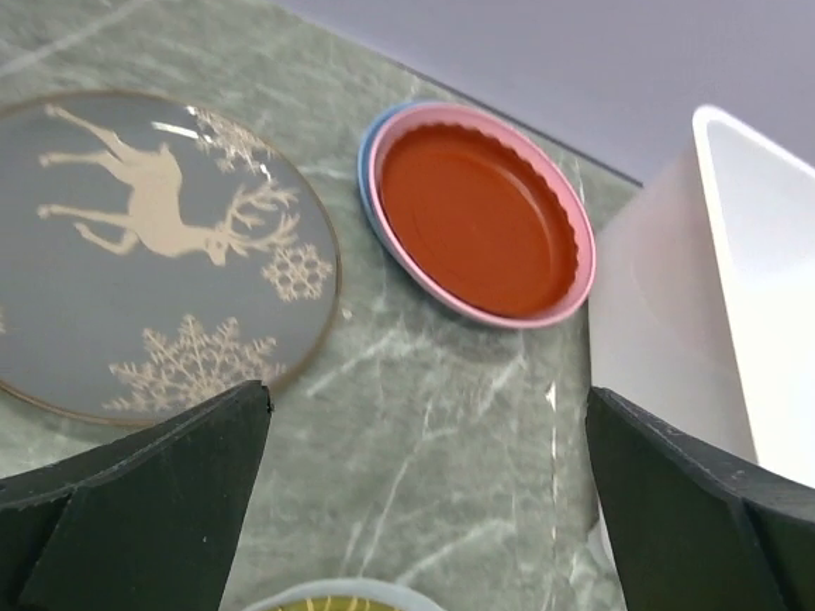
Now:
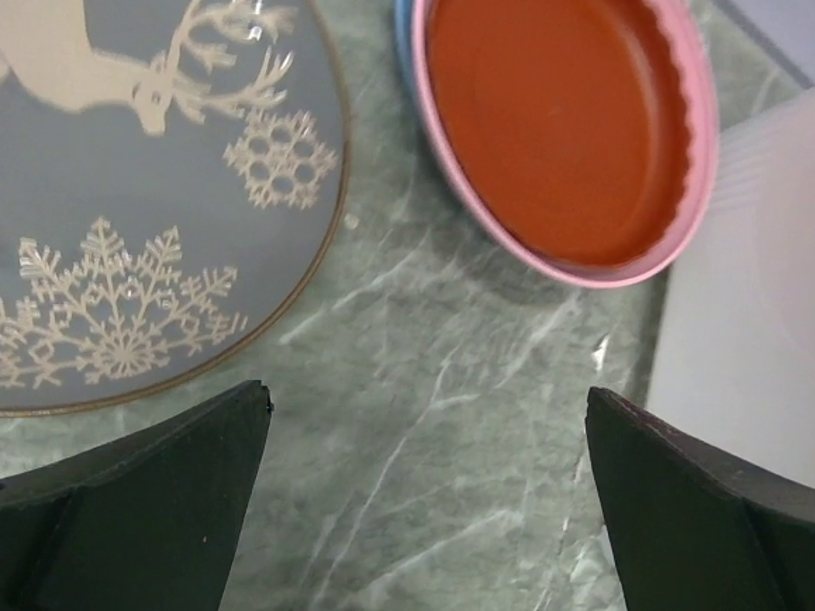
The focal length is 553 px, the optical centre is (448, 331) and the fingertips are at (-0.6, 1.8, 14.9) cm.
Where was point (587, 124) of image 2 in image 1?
[499, 234]
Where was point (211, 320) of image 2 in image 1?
[262, 369]
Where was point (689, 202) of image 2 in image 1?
[582, 268]
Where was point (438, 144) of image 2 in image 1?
[400, 253]
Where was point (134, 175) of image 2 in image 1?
[208, 288]
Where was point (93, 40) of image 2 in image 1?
[183, 219]
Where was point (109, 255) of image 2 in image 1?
[195, 335]
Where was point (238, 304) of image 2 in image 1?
[278, 358]
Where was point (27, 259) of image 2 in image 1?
[148, 340]
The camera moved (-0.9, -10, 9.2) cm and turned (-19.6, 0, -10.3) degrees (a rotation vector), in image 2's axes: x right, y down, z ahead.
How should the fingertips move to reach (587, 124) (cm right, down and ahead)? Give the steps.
Match in image 1: (499, 234)
Lens distortion: small
Corrected for the turn = (499, 234) rotated by (19.6, 0, 10.3) degrees = (543, 32)
Parallax in y = 32 − 124 = -92 px
Pixels from centre = 32 − 331 = -299 px
Depth = (focal length × move down − pixels from centre × move ahead) ÷ parallax = (553 × (-10) − (-299) × 9.2) ÷ (-92) = (-5530 − (-2750.8)) ÷ (-92) = -2779.2 ÷ (-92) = 30.2 cm
Right of the camera = (x − centre x) × depth ÷ focal length = (587 − 448) × 30.2 ÷ 553 = 7.6 cm
Down from the camera = (y − centre y) × depth ÷ focal length = (124 − 331) × 30.2 ÷ 553 = -11.3 cm
Offset = (right, down, depth) − fingertips = (7.6, -11.3, 30.2) − (-0.6, 1.8, 14.9) = (8.2, -13.1, 15.3) cm
Would closing now pinch that exact spot? no
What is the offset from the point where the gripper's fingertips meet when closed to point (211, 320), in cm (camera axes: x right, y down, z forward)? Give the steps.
Match in image 1: (262, 369)
Lens distortion: small
Corrected for the turn = (262, 369) rotated by (19.6, 0, 10.3) degrees = (267, 141)
Parallax in y = 141 − 320 = -179 px
Pixels from centre = 141 − 331 = -190 px
Depth = (focal length × move down − pixels from centre × move ahead) ÷ parallax = (553 × (-10) − (-190) × 9.2) ÷ (-179) = (-5530 − (-1748)) ÷ (-179) = -3782 ÷ (-179) = 21.1 cm
Right of the camera = (x − centre x) × depth ÷ focal length = (211 − 448) × 21.1 ÷ 553 = -9.0 cm
Down from the camera = (y − centre y) × depth ÷ focal length = (320 − 331) × 21.1 ÷ 553 = -0.4 cm
Offset = (right, down, depth) − fingertips = (-9.0, -0.4, 21.1) − (-0.6, 1.8, 14.9) = (-8.4, -2.2, 6.2) cm
Would closing now pinch that exact spot? no
